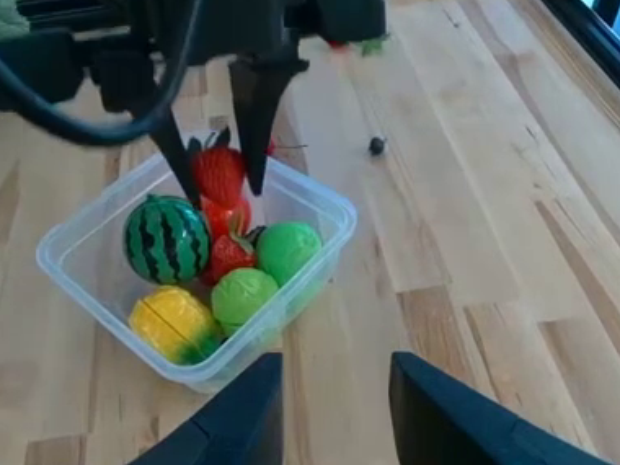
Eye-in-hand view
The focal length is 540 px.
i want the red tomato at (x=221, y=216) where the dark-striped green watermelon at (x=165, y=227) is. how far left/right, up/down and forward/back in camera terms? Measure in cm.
left 3.7 centimetres, down 0.8 centimetres, back 0.5 centimetres
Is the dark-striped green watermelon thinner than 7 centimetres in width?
yep
